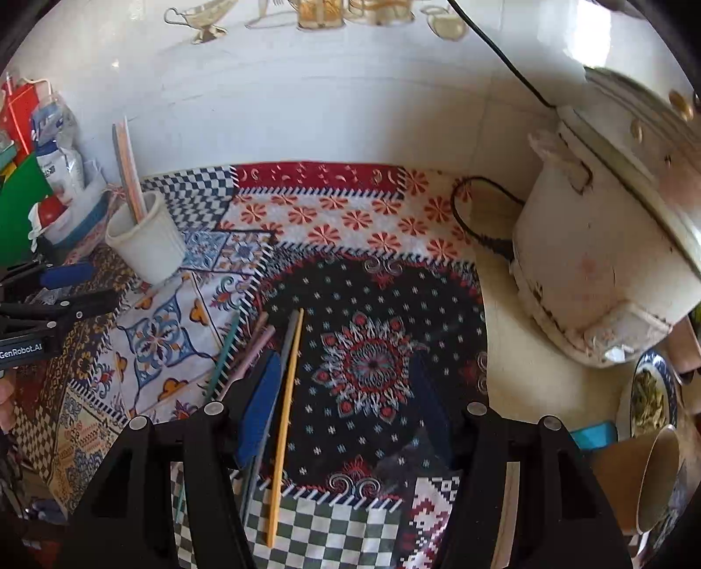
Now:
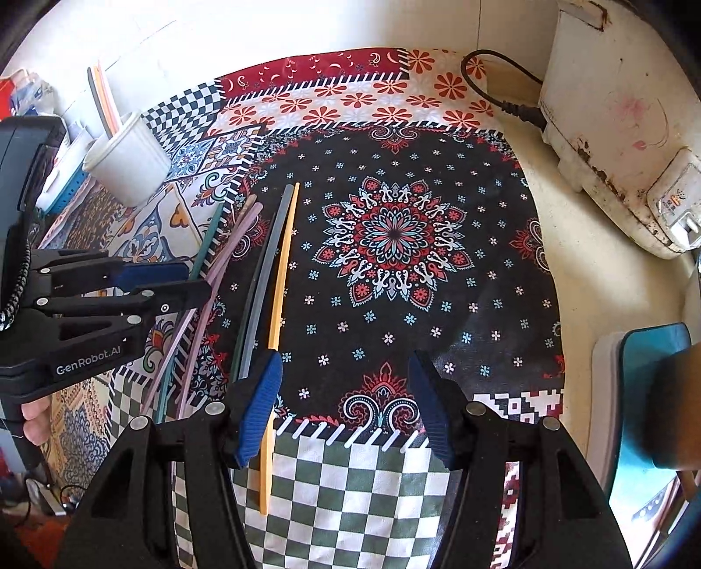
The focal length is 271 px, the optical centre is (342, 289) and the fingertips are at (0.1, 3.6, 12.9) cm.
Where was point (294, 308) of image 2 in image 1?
[298, 413]
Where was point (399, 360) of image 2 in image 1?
[368, 454]
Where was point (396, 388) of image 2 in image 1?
[365, 472]
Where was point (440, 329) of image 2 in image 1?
[398, 436]
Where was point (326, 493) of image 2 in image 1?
[315, 535]
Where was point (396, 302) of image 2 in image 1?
[369, 417]
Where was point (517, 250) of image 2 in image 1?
[464, 377]
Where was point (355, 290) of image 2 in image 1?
[342, 406]
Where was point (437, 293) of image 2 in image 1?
[398, 412]
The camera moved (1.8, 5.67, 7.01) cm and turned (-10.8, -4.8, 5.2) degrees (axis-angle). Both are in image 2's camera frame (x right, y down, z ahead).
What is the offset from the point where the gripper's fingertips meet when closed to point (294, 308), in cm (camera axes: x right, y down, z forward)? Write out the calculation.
Same point in image 1: (298, 413)
Lens distortion: too large to triangulate
Depth ≈ 16.7 cm
Right of the camera = (x − centre x) × depth / focal length = (294 − 342) × 16.7 / 271 = -3.0 cm
Down from the camera = (y − centre y) × depth / focal length = (308 − 289) × 16.7 / 271 = 1.2 cm
Offset = (right, down, depth) − fingertips = (-3.0, 1.2, 16.7) − (0.1, 3.6, 12.9) = (-3.1, -2.4, 3.8) cm
Between the fingers? no
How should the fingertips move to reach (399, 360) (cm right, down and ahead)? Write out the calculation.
Same point in image 1: (368, 454)
Lens distortion: too large to triangulate
Depth ≈ 14.5 cm
Right of the camera ≈ 3.2 cm
Down from the camera ≈ 4.0 cm
Offset = (right, down, depth) − fingertips = (3.2, 4.0, 14.5) − (0.1, 3.6, 12.9) = (3.1, 0.4, 1.6) cm
Between the fingers? maybe
